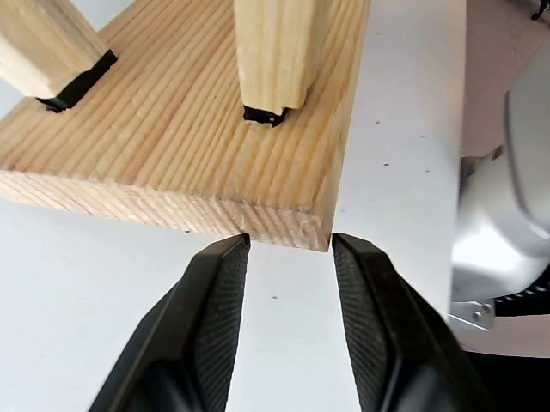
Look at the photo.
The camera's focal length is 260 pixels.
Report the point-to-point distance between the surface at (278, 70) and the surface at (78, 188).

Roughly 8.7 cm.

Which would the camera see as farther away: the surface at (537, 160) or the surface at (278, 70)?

The surface at (537, 160).

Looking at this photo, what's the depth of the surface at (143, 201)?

Roughly 10.2 cm.

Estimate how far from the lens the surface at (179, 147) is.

Roughly 10.0 cm.

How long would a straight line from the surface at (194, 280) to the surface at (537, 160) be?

Roughly 18.4 cm.

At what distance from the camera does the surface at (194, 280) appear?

Roughly 6.6 cm.

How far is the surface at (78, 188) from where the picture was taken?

Roughly 10.1 cm.

